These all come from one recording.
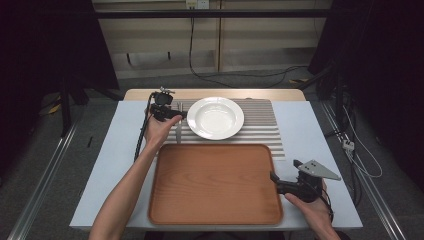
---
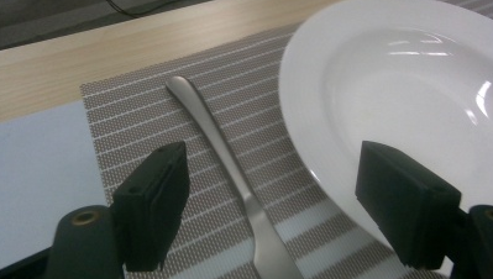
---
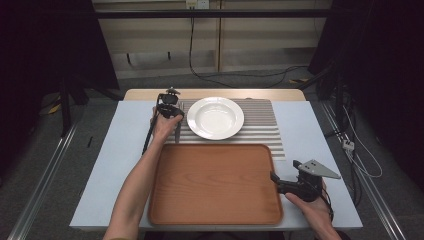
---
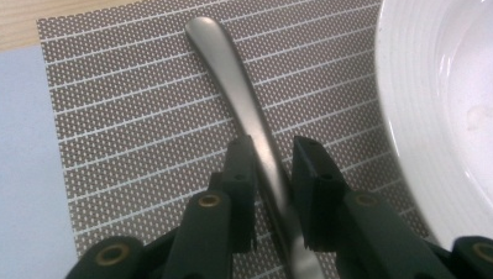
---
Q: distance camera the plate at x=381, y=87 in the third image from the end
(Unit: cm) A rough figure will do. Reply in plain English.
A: Looking through the camera, the plate at x=381, y=87 in the third image from the end is about 20 centimetres away.
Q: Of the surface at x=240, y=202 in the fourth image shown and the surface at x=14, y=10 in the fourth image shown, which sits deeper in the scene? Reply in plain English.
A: Of the two, the surface at x=240, y=202 in the fourth image shown and the surface at x=14, y=10 in the fourth image shown, the farther is the surface at x=14, y=10 in the fourth image shown.
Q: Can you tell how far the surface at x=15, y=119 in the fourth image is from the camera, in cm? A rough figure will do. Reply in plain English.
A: Seen from the camera, the surface at x=15, y=119 in the fourth image lies at a depth of 11 centimetres.
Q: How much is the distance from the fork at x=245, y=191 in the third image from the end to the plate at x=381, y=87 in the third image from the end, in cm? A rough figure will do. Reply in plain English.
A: The distance of the fork at x=245, y=191 in the third image from the end from the plate at x=381, y=87 in the third image from the end is about 13 centimetres.
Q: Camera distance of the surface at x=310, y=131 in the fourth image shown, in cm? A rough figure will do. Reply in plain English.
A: Looking through the camera, the surface at x=310, y=131 in the fourth image shown is about 12 centimetres away.
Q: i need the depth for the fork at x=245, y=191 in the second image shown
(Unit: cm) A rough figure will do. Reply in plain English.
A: The fork at x=245, y=191 in the second image shown has a depth from the camera of 17 centimetres.
